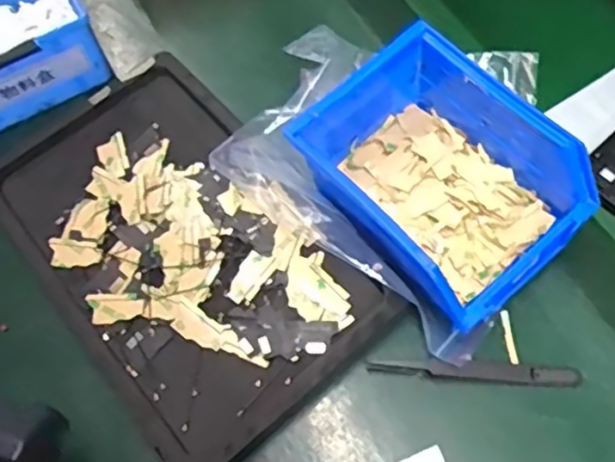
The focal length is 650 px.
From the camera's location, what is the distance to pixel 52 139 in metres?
0.461

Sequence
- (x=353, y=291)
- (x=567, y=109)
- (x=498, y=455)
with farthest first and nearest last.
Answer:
1. (x=567, y=109)
2. (x=353, y=291)
3. (x=498, y=455)

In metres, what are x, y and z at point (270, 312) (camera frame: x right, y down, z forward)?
(-0.021, 0.047, 0.375)

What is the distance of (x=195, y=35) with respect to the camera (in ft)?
1.779

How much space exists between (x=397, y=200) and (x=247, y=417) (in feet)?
0.500

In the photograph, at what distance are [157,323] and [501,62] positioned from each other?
28.4cm

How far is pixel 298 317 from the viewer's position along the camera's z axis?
1.220 feet

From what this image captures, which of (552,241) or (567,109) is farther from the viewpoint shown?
(567,109)

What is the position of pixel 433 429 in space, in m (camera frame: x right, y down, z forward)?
(0.068, 0.107, 0.347)

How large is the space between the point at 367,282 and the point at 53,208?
0.214 metres

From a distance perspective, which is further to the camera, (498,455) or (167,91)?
(167,91)

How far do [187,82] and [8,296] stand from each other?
0.186 meters

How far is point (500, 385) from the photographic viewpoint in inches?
13.86

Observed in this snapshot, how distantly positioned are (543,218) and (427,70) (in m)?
0.115

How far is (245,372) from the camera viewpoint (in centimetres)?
36.0

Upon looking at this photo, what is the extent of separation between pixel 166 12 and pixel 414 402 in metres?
0.397

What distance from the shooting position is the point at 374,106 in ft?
1.304

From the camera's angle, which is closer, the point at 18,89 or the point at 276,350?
the point at 276,350

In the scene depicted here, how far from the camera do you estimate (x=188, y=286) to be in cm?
38.4

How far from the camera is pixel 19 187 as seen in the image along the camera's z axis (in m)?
0.447

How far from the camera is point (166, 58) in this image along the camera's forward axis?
0.474 m

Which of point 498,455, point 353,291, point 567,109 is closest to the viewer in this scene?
point 498,455

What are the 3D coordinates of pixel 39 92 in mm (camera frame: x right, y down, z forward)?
(-200, -104, 486)
